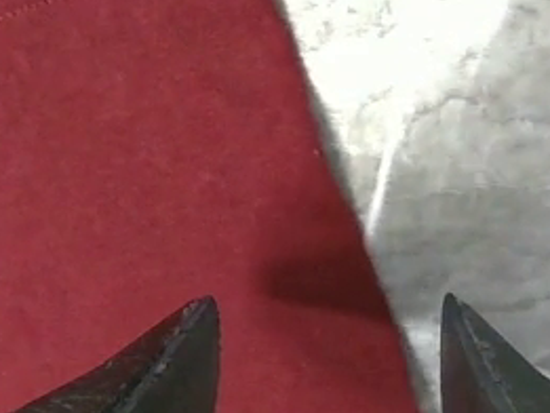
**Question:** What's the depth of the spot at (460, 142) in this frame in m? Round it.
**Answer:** 0.14

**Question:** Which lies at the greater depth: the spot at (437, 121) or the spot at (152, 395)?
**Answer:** spot at (437, 121)

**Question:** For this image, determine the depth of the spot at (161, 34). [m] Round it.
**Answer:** 0.15

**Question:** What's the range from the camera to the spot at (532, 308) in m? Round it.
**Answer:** 0.14

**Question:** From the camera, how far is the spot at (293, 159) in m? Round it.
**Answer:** 0.15

